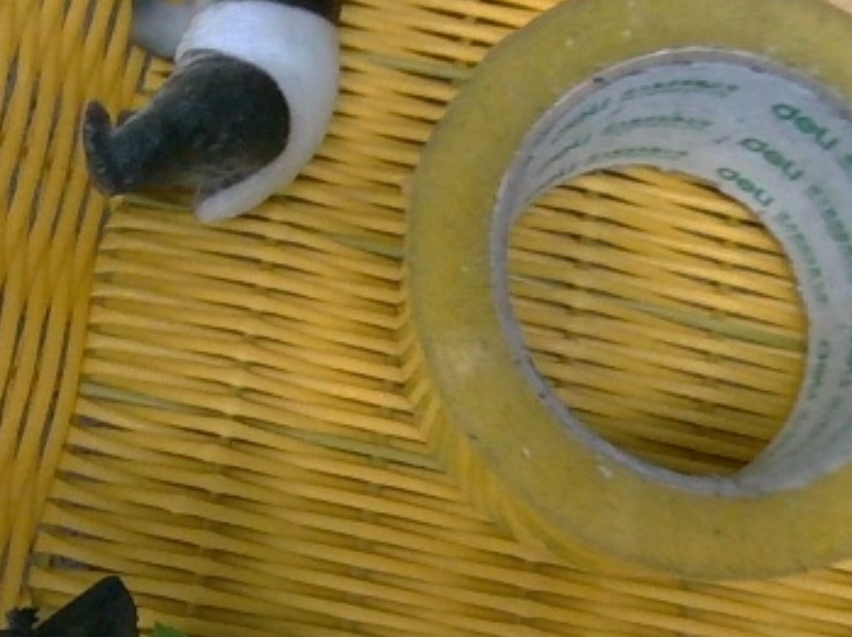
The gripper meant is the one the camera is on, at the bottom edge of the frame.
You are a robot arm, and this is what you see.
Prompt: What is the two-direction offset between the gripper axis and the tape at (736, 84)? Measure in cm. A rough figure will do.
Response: 4 centimetres right, 3 centimetres up

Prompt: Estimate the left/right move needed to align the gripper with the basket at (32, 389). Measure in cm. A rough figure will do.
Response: 9 centimetres left

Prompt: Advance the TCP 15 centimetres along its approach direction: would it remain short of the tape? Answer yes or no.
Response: no

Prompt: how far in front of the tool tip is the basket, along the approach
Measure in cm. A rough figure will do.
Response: 9 centimetres

